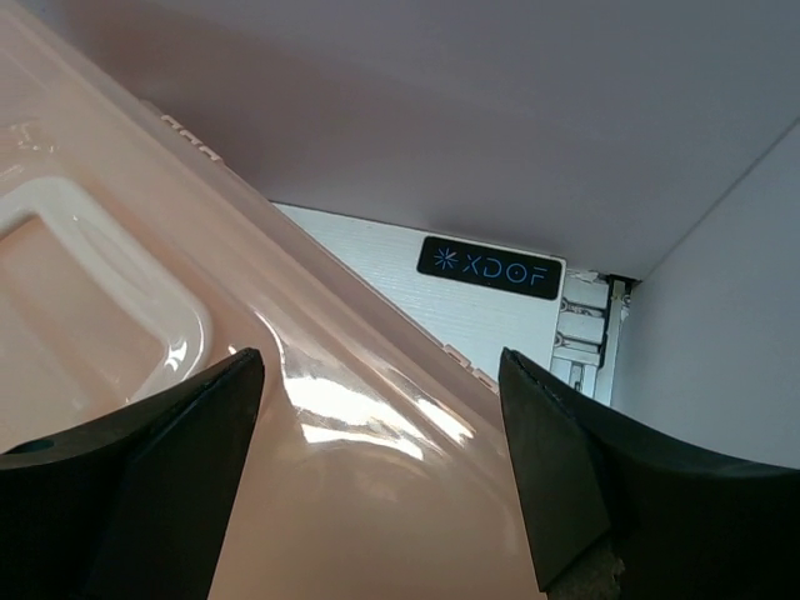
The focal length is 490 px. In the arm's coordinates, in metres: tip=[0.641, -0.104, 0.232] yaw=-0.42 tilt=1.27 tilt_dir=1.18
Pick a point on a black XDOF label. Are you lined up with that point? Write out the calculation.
Black XDOF label: at (490, 266)
Going straight down, the gripper lands at: (380, 363)
Gap right in the image ≈ 0.060 m
Gap up in the image ≈ 0.133 m
Image right, in the arm's axes = (cos(yaw), sin(yaw)) = (cos(-0.42), sin(-0.42)) = (0.913, -0.408)
Image up, in the arm's axes = (-sin(yaw), cos(yaw)) = (0.408, 0.913)
Move = gap right * image right + gap up * image up = 0.060 * (0.913, -0.408) + 0.133 * (0.408, 0.913) = (0.109, 0.097) m
Target = tip + move = (0.641, -0.104) + (0.109, 0.097) = (0.750, -0.007) m
Length of the move = sqrt(0.109^2 + 0.097^2) = 0.146 m
Lined up (within 0.02 m)? 0.146 >= 0.02, so no
